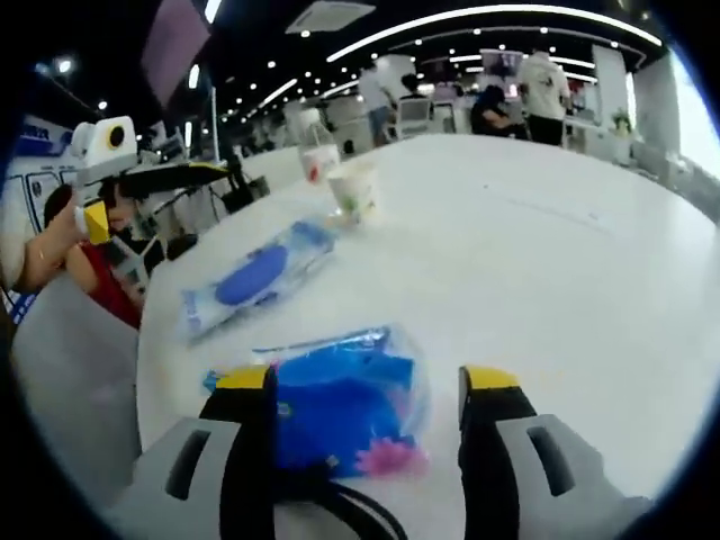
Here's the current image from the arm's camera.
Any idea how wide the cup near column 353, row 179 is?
0.054 m
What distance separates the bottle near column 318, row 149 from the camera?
0.310 m
